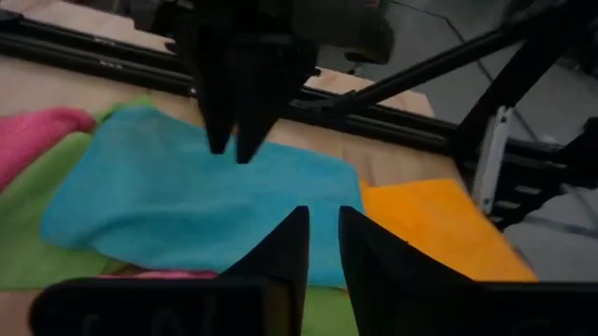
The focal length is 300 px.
forward gripper travel left to the blue cloth at pixel column 159, row 202 - 15cm
L/R of the blue cloth at pixel column 159, row 202 w.r.t. gripper - Left
required lateral move for the orange cloth at pixel column 424, row 210 - Right
gripper tip distance to the pink towel at pixel column 34, row 130 - 32cm
the orange cloth at pixel column 424, row 210 offset from the fingertips along pointing direction - 24cm
